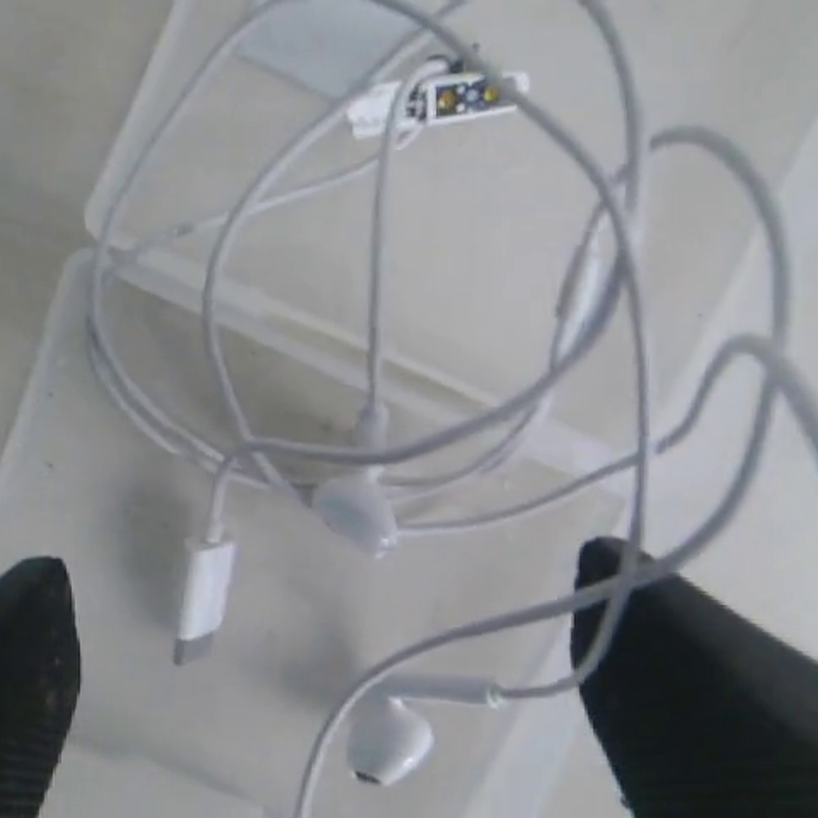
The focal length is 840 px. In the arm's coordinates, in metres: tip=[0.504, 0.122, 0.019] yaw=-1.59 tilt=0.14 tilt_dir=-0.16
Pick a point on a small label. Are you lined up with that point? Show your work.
Small label: pixel (449, 101)
Where the gripper would land: (310, 514)
Error right in the image: about 0.022 m
Error up in the image: about 0.073 m
Image right, in the arm's axes = (cos(yaw), sin(yaw)) = (cos(-1.59), sin(-1.59)) = (-0.019, -1.000)
Image up, in the arm's axes = (-sin(yaw), cos(yaw)) = (1.000, -0.019)
Move = error right * image right + error up * image up = 0.022 * (-0.019, -1.000) + 0.073 * (1.000, -0.019) = (0.073, -0.023) m
Goal = tip + move = (0.504, 0.122) + (0.073, -0.023) = (0.577, 0.099) m
Distance to move = sqrt(0.073^2 + (-0.023)^2) = 0.077 m
Lined up (within 0.02 m)? 0.077 >= 0.02, so no
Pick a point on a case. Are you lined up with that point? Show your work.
Case: pixel (41, 512)
Where the gripper would land: (310, 514)
Error right in the image: about -0.050 m
Error up in the image: about -0.001 m
Image right, in the arm's axes = (cos(yaw), sin(yaw)) = (cos(-1.59), sin(-1.59)) = (-0.019, -1.000)
Image up, in the arm's axes = (-sin(yaw), cos(yaw)) = (1.000, -0.019)
Move = error right * image right + error up * image up = -0.050 * (-0.019, -1.000) + (-0.001) * (1.000, -0.019) = (0.000, 0.050) m
Goal = tip + move = (0.504, 0.122) + (0.000, 0.050) = (0.504, 0.172) m
Distance to move = sqrt(0.000^2 + 0.050^2) = 0.050 m
Lined up (within 0.02 m)? 0.050 >= 0.02, so no
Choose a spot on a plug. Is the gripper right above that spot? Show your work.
Plug: pixel (201, 600)
Where the gripper would land: (310, 514)
Error right in the image: about -0.020 m
Error up in the image: about -0.017 m
Image right, in the arm's axes = (cos(yaw), sin(yaw)) = (cos(-1.59), sin(-1.59)) = (-0.019, -1.000)
Image up, in the arm's axes = (-sin(yaw), cos(yaw)) = (1.000, -0.019)
Move = error right * image right + error up * image up = -0.020 * (-0.019, -1.000) + (-0.017) * (1.000, -0.019) = (-0.017, 0.020) m
Goal = tip + move = (0.504, 0.122) + (-0.017, 0.020) = (0.487, 0.142) m
Distance to move = sqrt((-0.017)^2 + 0.020^2) = 0.026 m
Lined up (within 0.02 m)? 0.026 >= 0.02, so no
